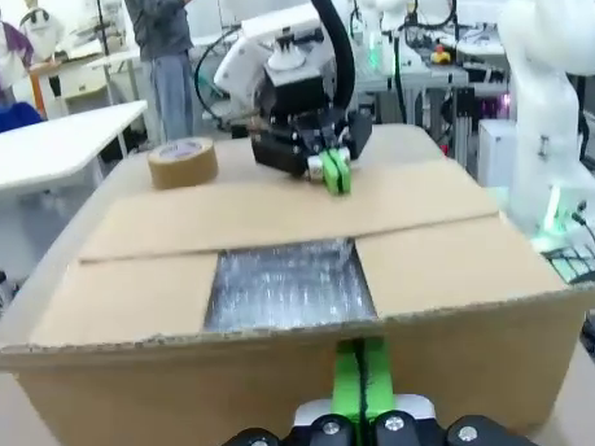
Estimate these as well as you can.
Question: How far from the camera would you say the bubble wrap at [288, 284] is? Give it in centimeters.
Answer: Approx. 30.4 centimeters.

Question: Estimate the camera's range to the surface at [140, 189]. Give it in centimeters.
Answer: Approx. 75.1 centimeters.

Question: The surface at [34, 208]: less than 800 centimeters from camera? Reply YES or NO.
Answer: YES.

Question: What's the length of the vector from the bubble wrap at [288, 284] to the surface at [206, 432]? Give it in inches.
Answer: Approx. 4.3 inches.

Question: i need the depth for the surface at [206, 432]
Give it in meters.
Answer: Approx. 0.266 meters.

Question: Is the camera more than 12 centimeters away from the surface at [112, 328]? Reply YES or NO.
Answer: YES.

